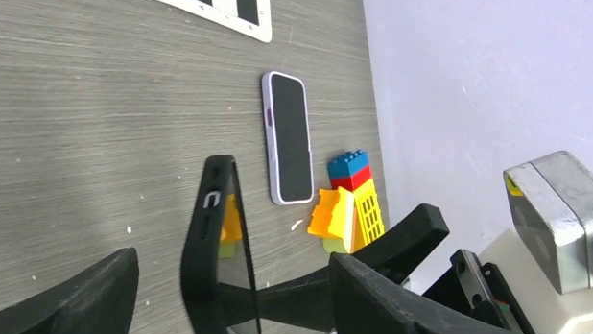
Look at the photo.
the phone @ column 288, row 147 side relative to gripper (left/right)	right
